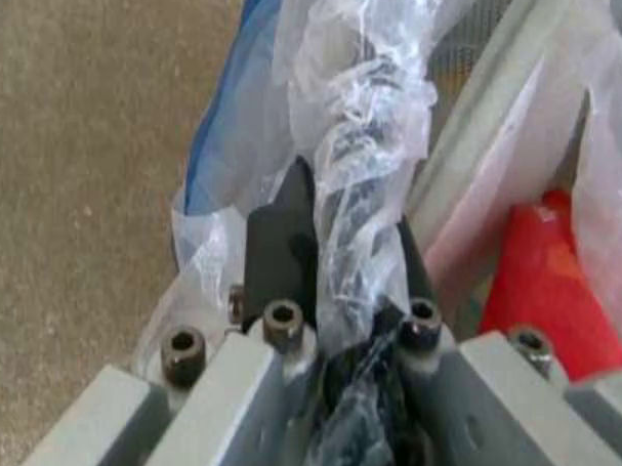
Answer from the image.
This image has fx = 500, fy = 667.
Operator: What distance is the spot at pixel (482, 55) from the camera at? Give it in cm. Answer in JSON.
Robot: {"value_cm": 13.8}
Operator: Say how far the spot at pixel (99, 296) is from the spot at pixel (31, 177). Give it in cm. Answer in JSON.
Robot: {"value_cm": 9.6}
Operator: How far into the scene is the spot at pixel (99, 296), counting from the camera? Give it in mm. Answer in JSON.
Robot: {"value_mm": 395}
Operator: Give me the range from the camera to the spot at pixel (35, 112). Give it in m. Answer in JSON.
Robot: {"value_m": 0.413}
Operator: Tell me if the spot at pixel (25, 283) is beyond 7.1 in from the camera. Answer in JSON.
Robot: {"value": true}
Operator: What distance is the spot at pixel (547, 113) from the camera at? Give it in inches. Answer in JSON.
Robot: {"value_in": 5.2}
